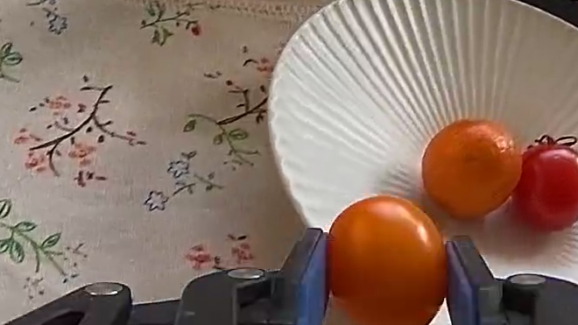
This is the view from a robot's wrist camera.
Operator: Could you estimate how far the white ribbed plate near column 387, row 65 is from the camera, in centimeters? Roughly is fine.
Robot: Approximately 30 centimeters.
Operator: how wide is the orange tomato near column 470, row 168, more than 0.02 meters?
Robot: Yes.
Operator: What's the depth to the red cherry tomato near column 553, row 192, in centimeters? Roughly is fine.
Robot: Estimated at 27 centimeters.
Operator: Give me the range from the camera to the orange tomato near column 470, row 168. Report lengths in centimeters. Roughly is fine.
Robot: Approximately 26 centimeters.
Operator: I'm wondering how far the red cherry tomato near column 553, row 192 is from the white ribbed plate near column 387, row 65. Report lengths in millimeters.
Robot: It's about 96 millimeters.
